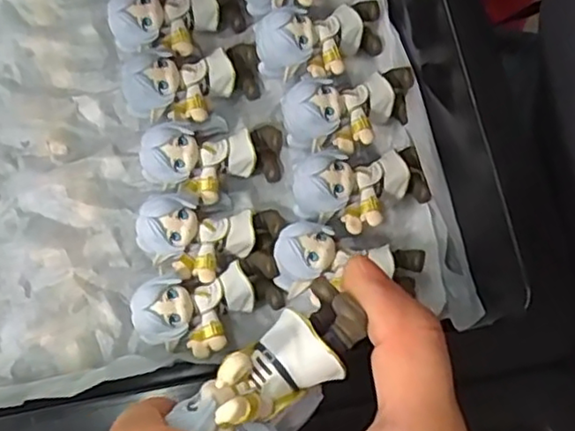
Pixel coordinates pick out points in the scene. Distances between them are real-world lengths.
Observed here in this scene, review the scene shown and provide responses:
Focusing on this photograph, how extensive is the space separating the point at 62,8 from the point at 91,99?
5.3cm

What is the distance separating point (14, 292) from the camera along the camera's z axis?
0.286 metres

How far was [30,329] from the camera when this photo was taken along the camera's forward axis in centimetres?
27.7

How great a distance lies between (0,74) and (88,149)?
0.184 ft

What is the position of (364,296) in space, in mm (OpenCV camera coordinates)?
(19, 20, 159)

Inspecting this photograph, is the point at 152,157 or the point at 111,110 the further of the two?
the point at 111,110

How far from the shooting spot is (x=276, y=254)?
275 millimetres

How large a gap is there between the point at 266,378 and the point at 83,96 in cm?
20.3

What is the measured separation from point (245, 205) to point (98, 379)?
0.330ft

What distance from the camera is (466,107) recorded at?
29.9 cm

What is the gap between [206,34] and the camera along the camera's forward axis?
0.319 metres

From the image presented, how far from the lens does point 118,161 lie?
30.5 cm

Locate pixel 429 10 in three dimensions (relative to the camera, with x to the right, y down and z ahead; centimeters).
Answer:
(6.9, -10.1, 31.9)

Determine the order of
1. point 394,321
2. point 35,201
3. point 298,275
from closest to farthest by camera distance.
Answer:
point 394,321
point 298,275
point 35,201

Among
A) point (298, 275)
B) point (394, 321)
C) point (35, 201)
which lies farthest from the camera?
point (35, 201)

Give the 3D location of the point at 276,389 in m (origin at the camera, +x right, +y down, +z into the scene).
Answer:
(-0.003, 0.044, 0.161)

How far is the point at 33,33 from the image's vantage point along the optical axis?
0.318 m

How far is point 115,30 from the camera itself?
30.0cm

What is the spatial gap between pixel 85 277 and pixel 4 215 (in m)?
0.050

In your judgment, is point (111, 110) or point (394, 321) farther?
point (111, 110)

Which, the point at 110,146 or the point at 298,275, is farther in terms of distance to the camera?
the point at 110,146

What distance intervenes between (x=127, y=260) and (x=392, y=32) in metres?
0.168

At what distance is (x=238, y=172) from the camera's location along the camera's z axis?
298 mm
